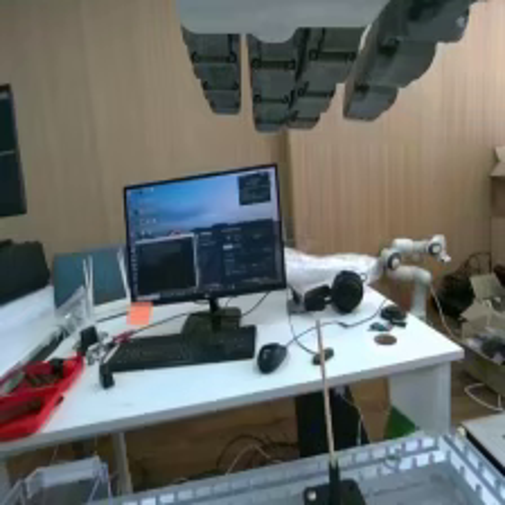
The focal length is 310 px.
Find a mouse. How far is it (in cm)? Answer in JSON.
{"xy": [271, 357], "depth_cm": 76.9}
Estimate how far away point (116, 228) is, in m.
2.510
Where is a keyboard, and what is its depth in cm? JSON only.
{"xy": [181, 348], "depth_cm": 89.6}
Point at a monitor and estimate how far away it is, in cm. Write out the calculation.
Location: (206, 242)
Edges: (128, 243), (283, 227)
Size in the image = sqrt((283 - 128)**2 + (243 - 227)**2) = 156 px
True size ~ 52.6 cm
Distance = focal length * true size / size in the image = 310 * 52.6 / 156 = 104.5 cm
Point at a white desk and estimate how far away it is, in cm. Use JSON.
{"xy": [170, 397], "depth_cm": 71.7}
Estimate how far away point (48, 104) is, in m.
2.394
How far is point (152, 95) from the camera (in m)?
2.466
